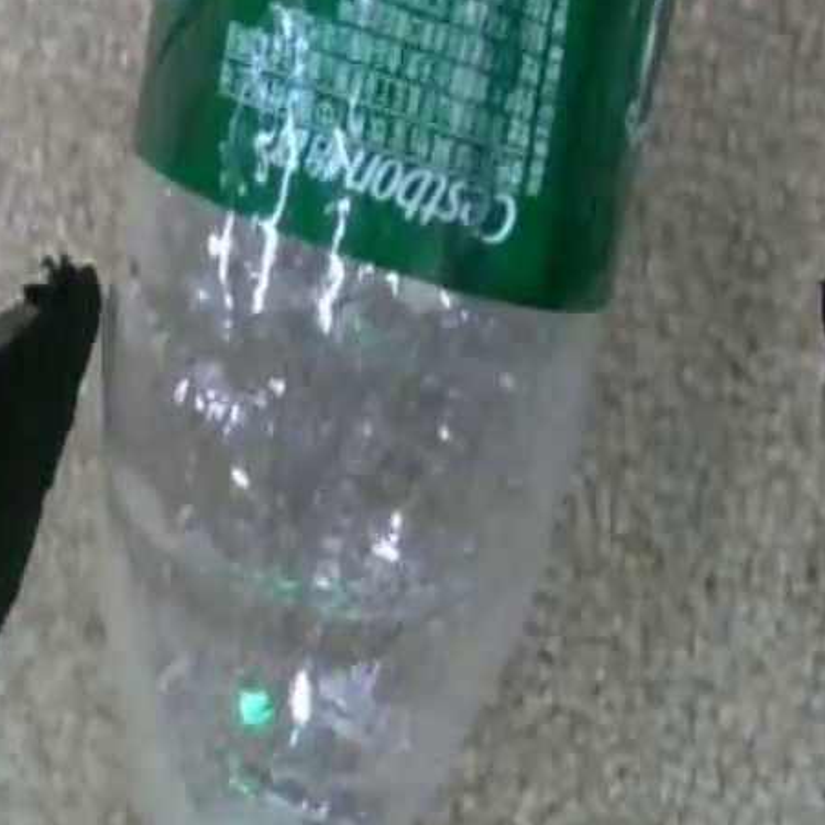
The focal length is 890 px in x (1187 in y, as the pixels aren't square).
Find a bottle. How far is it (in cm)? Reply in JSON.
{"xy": [391, 246], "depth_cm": 8.9}
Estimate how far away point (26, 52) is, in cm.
14.6
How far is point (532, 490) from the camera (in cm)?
10.3
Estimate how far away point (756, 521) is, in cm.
13.9
